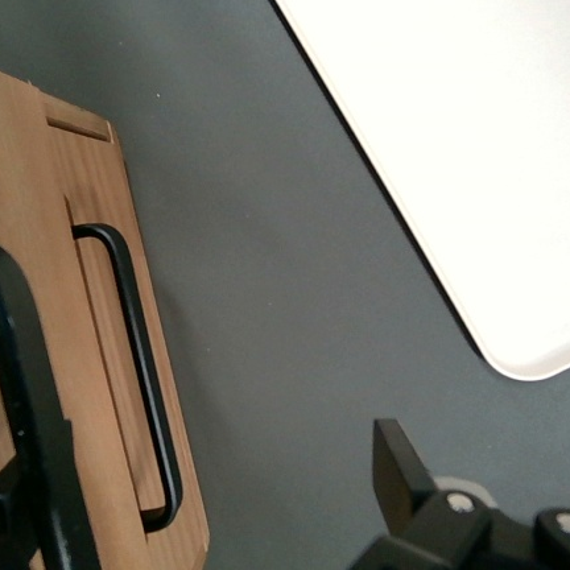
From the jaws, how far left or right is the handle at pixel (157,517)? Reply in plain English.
About 1.6 in to the left, I think.
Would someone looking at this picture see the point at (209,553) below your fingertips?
Yes.
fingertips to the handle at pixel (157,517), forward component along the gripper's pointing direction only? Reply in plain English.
Estimated 4.1 in.
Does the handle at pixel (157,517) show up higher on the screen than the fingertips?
No.
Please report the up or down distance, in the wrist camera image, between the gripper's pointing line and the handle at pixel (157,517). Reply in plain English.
4.1 in down in the wrist view.
